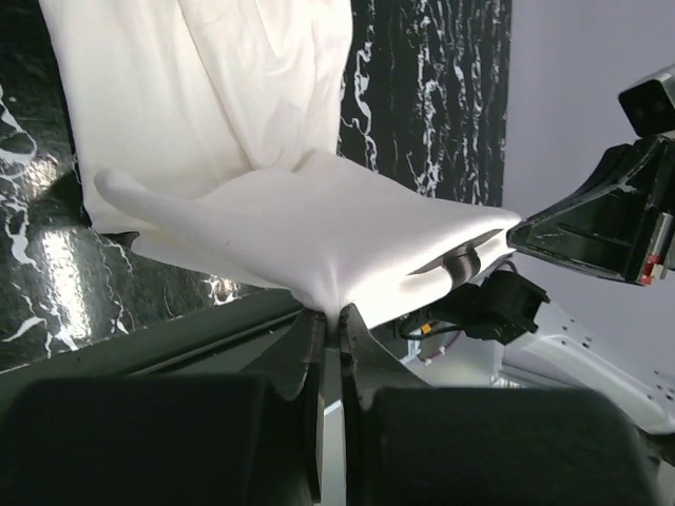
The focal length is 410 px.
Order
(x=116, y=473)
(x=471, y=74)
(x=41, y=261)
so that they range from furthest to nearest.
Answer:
(x=471, y=74), (x=41, y=261), (x=116, y=473)

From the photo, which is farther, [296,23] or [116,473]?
[296,23]

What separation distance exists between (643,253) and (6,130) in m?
0.405

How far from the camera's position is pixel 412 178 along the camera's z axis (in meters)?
0.545

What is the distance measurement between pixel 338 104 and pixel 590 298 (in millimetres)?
627

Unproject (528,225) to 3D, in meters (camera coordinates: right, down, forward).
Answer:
(0.132, -0.022, 0.285)

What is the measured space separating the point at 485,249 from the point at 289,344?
207mm

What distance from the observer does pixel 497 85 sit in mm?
685

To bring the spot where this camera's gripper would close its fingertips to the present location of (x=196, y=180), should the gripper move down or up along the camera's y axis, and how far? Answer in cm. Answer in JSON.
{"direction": "up", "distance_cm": 7.9}

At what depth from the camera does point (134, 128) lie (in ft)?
0.934

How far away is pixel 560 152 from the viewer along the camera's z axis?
2.362ft

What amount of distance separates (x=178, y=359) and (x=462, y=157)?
0.498 m

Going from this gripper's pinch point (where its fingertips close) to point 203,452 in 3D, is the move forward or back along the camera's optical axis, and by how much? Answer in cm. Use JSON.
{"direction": "back", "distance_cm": 11.2}

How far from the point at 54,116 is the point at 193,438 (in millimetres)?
291

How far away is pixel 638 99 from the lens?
1.019ft

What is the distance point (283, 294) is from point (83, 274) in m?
0.183

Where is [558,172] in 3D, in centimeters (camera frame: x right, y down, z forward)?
(39.3, -15.1, 73.0)

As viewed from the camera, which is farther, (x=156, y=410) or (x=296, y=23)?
(x=296, y=23)

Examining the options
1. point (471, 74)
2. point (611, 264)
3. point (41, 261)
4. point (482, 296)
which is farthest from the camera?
point (471, 74)

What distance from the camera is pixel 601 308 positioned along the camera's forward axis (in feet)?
2.456

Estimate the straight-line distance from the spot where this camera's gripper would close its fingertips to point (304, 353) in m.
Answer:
0.057

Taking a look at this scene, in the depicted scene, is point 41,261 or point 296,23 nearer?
point 41,261

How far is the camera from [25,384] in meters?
0.034

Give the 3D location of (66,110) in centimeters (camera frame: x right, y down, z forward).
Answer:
(-17.3, -9.3, 25.8)

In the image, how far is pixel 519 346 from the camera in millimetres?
507

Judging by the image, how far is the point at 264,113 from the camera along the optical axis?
34.2 cm

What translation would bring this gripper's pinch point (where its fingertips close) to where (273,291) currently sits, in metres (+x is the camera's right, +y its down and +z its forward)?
(-0.062, 0.015, 0.256)
